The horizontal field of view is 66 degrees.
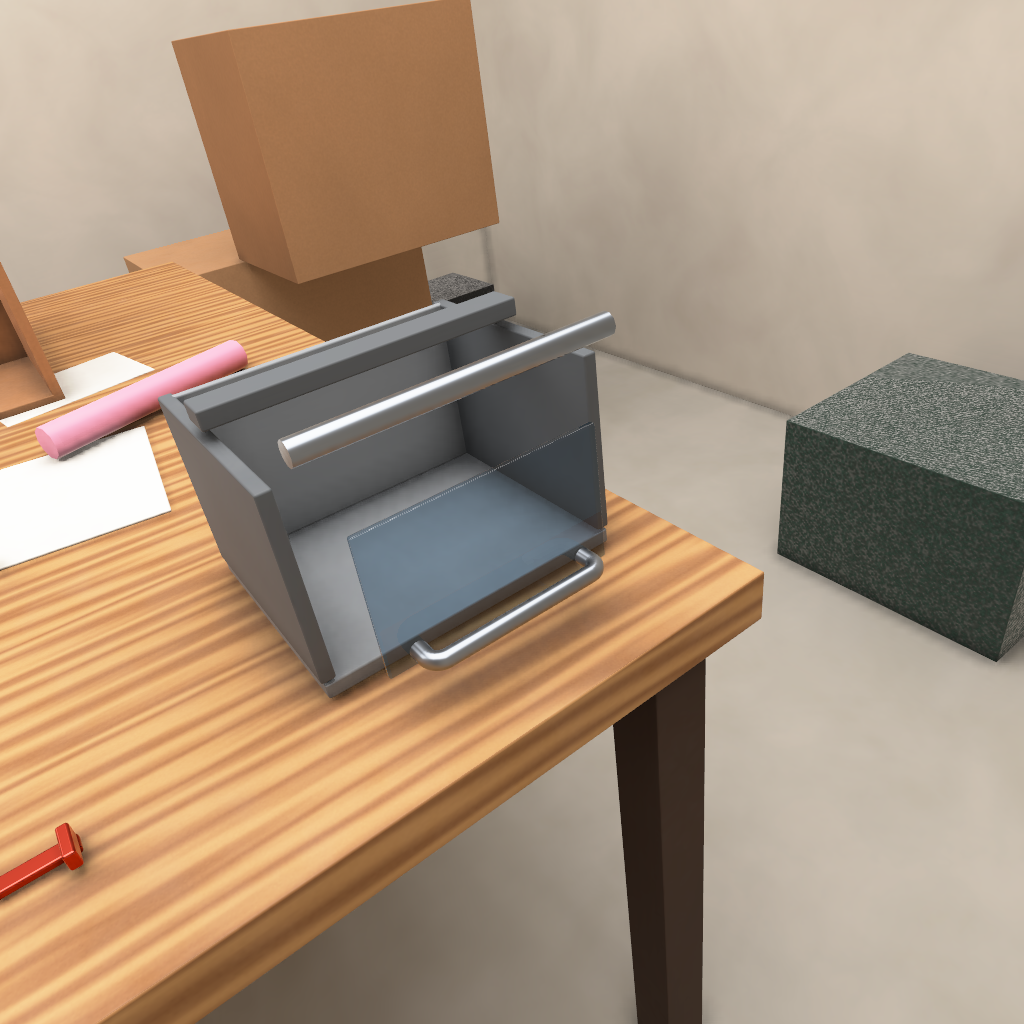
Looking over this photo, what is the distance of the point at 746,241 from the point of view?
7.388ft

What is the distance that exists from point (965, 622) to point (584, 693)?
1261 millimetres

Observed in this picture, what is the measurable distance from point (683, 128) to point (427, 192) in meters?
0.91

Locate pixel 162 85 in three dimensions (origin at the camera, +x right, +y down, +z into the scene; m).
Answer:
(-1.084, -1.323, 2.426)

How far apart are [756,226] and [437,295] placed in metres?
1.16

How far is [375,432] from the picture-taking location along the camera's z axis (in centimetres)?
45.4

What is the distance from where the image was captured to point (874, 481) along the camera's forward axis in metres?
1.53

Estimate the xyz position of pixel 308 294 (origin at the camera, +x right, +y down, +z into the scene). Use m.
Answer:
(-0.544, -0.582, 2.092)

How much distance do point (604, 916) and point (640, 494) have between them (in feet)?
3.86

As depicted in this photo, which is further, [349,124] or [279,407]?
[349,124]

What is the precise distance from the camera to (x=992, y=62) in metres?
1.59

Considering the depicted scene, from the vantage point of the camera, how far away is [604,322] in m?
0.53

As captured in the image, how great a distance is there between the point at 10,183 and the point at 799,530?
94.64 inches

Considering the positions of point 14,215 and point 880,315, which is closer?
point 880,315

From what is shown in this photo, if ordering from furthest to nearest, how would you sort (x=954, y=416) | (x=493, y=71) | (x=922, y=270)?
(x=493, y=71) → (x=922, y=270) → (x=954, y=416)

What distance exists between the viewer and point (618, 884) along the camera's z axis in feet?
3.97

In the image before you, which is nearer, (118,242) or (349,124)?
(349,124)

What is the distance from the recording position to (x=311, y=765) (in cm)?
52.0

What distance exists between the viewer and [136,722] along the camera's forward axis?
574 mm

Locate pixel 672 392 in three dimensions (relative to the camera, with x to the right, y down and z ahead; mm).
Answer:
(538, -401, 2624)

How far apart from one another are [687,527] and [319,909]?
1618mm

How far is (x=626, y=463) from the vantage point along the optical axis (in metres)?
2.27

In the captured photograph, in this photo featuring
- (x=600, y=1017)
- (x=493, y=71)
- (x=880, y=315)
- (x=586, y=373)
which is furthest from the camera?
(x=493, y=71)
